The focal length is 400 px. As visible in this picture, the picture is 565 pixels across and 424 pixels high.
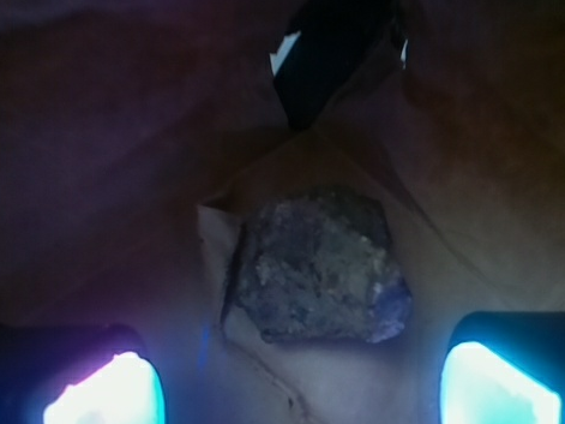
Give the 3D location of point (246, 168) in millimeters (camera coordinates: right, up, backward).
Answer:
(-10, 12, -111)

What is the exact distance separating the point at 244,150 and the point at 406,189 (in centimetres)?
4.6

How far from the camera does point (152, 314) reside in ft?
0.32

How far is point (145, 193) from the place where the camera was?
0.342ft

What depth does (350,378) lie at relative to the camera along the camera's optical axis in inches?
3.47

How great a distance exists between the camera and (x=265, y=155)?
0.372 feet

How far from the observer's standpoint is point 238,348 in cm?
9.2

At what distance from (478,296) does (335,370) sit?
0.04 meters

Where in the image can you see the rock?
[318,267]

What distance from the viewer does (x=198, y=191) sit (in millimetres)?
108

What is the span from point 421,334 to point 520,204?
0.04 meters

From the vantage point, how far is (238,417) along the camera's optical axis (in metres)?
0.09

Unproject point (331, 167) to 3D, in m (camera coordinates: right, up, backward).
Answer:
(0.014, 0.012, -0.110)

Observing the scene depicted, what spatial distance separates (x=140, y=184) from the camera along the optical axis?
0.10 metres
